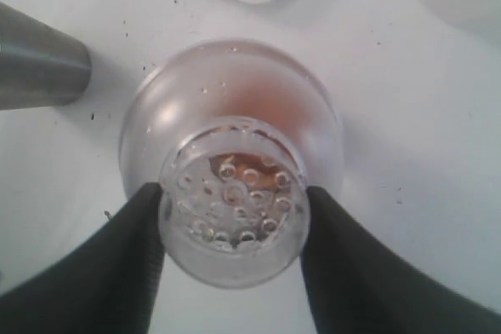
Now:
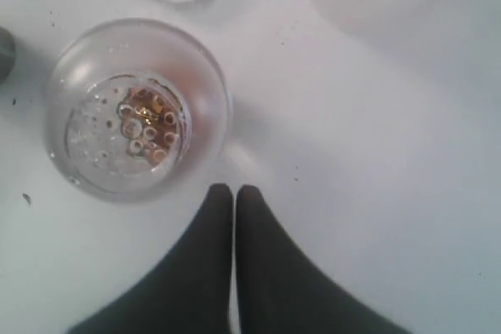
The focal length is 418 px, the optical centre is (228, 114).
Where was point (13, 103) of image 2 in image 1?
[91, 118]
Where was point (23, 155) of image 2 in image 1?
[102, 171]
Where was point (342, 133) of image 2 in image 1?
[456, 147]
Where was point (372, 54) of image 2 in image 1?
[493, 50]
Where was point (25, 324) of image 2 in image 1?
out of view
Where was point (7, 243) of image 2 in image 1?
hidden
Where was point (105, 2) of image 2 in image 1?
[178, 7]
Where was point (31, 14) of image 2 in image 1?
[104, 24]
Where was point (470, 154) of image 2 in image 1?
out of view
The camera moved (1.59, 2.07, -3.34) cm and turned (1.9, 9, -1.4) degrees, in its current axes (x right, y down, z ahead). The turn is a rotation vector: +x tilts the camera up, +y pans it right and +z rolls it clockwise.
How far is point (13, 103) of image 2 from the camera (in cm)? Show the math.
In image 1: (91, 118)
Lens distortion: small
Without the rotation = (91, 118) rotated by (-1.9, -9, 1.4) degrees = (13, 128)
Parallax in y = 128 − 103 = 25 px
Pixels from centre = 128 − 114 = 14 px
Depth = (focal length × move down − pixels from centre × move ahead) / parallax = (418 × 2.07 − 14 × (-3.34)) / 25 = (865.26 − (-46.76)) / 25 = 912.02 / 25 = 36.5 cm
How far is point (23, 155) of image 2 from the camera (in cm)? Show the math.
In image 1: (102, 171)
Lens distortion: small
Without the rotation = (102, 171) rotated by (-1.9, -9, 1.4) degrees = (24, 185)
Parallax in y = 185 − 155 = 30 px
Pixels from centre = 185 − 114 = 71 px
Depth = (focal length × move down − pixels from centre × move ahead) / parallax = (418 × 2.07 − 71 × (-3.34)) / 30 = (865.26 − (-237.14)) / 30 = 1102.4 / 30 = 36.7 cm
